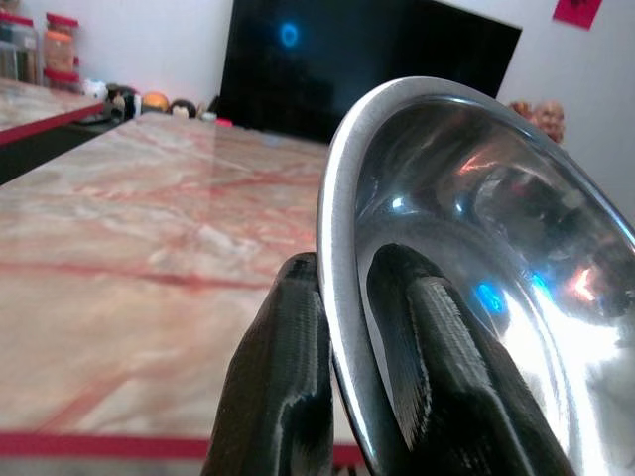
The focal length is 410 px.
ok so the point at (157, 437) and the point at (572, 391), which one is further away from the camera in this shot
The point at (157, 437).

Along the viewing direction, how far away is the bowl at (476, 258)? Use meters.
0.170 m.

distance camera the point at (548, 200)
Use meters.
0.171 m.

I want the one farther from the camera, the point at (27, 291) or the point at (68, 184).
The point at (68, 184).

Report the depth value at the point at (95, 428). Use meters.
0.195 m.

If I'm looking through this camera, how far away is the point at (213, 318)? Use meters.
0.290 m.

